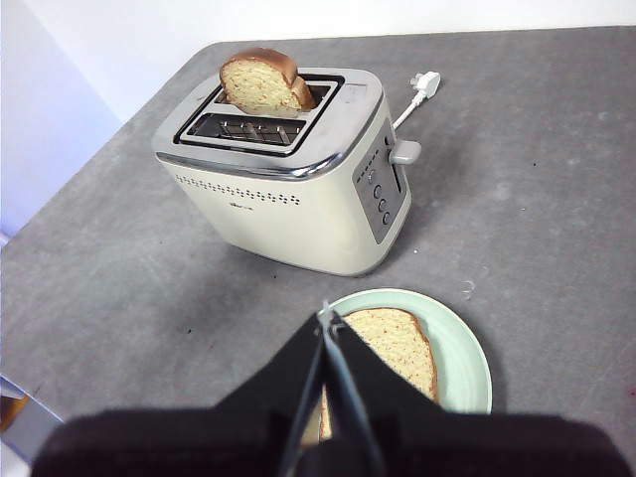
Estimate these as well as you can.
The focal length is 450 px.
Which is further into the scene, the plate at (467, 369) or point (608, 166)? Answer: point (608, 166)
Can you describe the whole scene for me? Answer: A cream and silver toaster stands on a dark grey surface, with bread sticking up out of one of its slots and a white plug lying behind it. In front of it is a pale green plate with bread on it, partly hidden by the dark gripper at the bottom of the view.
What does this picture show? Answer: A gripper reaches over a plate of bread on a dark grey surface, with a toaster holding more bread just behind it.
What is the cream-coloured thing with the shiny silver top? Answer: It's a toaster.
